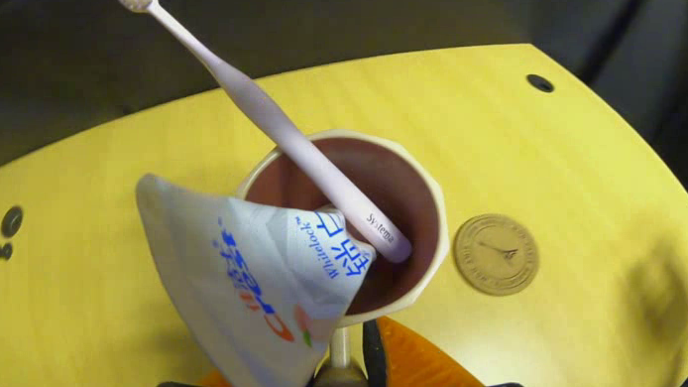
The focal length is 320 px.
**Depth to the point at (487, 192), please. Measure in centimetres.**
I'd estimate 28.9 centimetres.

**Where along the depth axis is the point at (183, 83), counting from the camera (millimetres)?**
About 318 millimetres.

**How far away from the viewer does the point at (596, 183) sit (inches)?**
Roughly 12.3 inches.

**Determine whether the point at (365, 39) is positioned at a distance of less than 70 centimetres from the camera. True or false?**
True.

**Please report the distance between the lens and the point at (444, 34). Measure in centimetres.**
I'd estimate 39.8 centimetres.

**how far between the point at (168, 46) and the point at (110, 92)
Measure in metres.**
approx 0.097 metres

